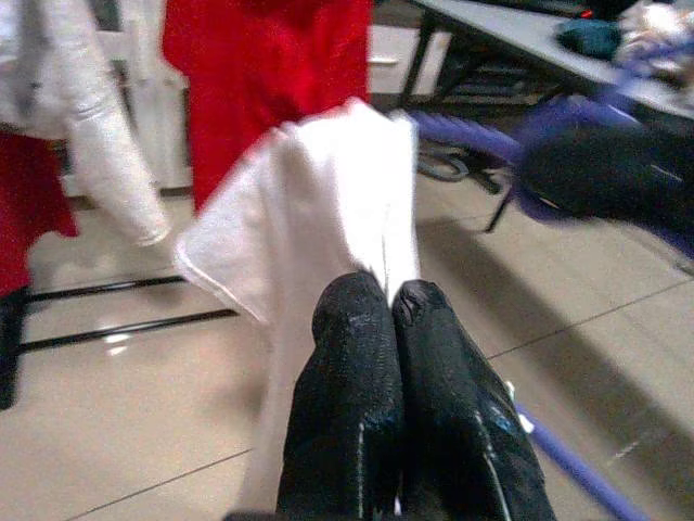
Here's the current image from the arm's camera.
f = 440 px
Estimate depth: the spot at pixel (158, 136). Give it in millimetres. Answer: 1135 millimetres.
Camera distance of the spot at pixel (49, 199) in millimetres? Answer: 814 millimetres.
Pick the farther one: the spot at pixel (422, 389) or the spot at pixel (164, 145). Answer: The spot at pixel (164, 145).
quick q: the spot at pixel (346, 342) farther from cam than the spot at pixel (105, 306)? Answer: No.
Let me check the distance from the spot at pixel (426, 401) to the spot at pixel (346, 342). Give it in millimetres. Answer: 14 millimetres.
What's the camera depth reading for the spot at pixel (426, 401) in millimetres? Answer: 62 millimetres.
